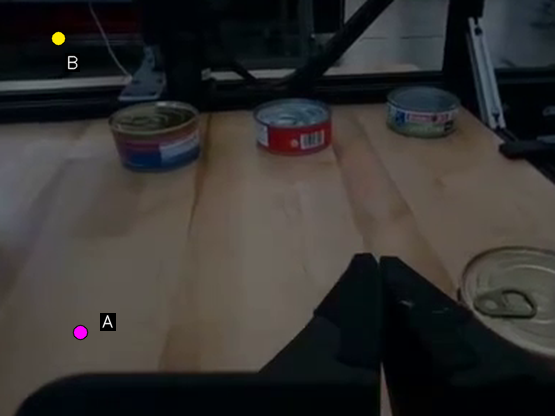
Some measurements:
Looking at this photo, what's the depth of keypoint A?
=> 29.9 centimetres
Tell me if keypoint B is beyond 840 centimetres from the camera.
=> no
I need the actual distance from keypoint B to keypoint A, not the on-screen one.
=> 358.0 centimetres
